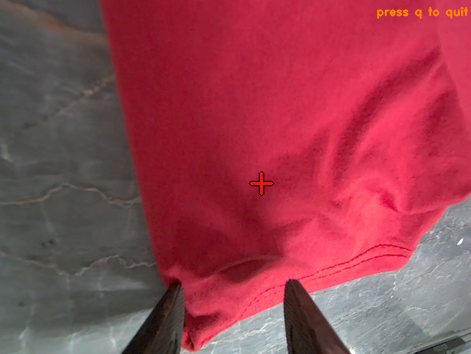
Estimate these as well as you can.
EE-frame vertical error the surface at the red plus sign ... up 2 inches
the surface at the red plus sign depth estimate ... 3 inches
